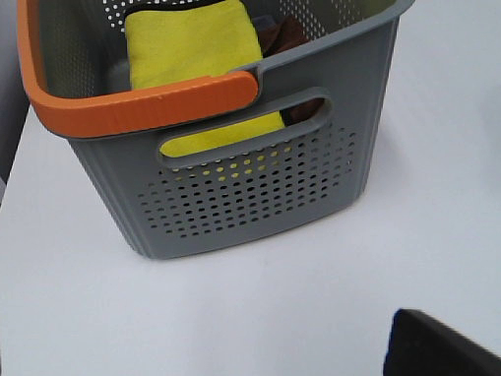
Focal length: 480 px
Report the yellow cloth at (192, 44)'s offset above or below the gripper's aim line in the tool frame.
up 2.3 inches
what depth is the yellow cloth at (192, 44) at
19.7 inches
